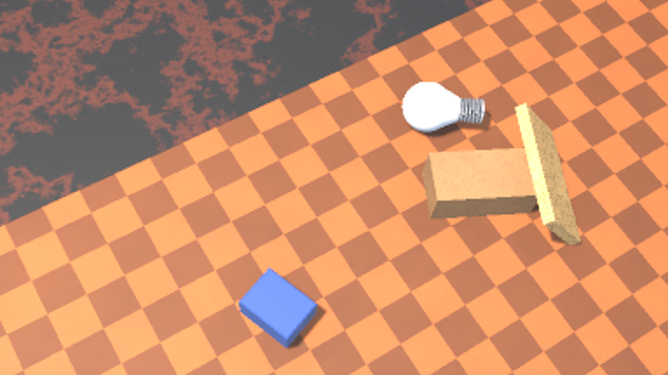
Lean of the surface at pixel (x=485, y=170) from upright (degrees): 90 degrees
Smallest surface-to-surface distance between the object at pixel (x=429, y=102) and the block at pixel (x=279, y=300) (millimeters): 215 millimetres
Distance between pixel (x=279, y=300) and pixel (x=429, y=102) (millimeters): 252 millimetres
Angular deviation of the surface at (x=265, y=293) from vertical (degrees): 90 degrees
